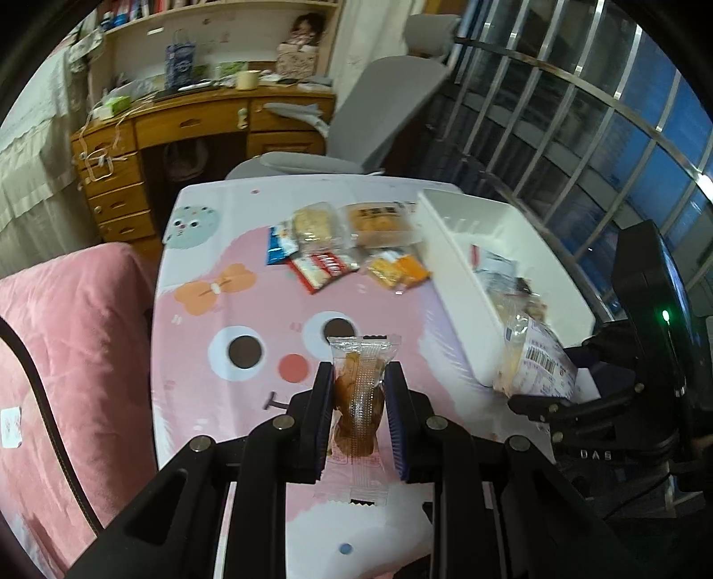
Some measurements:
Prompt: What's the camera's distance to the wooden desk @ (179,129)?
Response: 78.7 centimetres

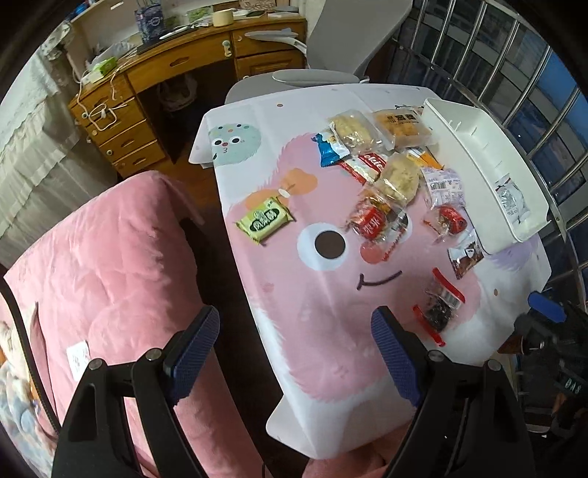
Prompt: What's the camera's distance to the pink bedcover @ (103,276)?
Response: 40.6 centimetres

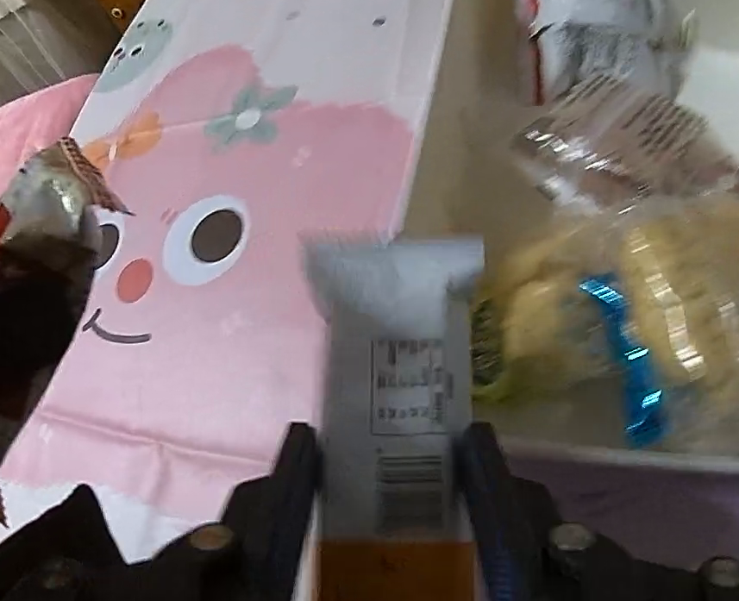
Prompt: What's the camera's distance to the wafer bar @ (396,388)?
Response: 12.0 centimetres

